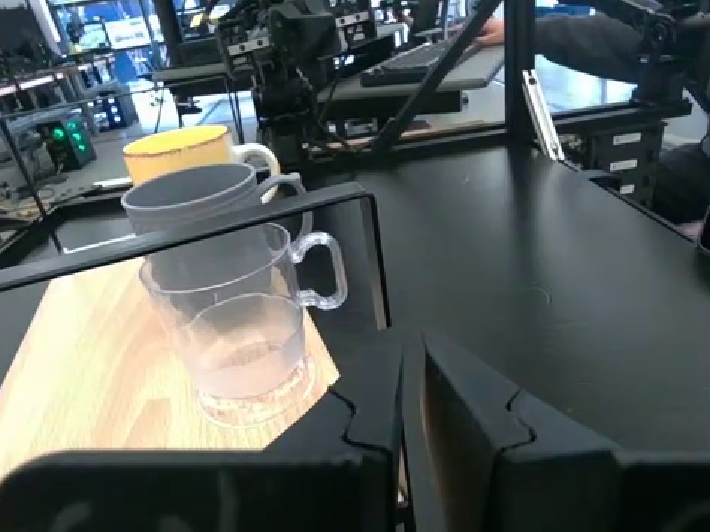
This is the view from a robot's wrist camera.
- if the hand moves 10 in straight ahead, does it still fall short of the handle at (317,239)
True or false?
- false
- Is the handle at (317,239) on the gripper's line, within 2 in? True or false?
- true
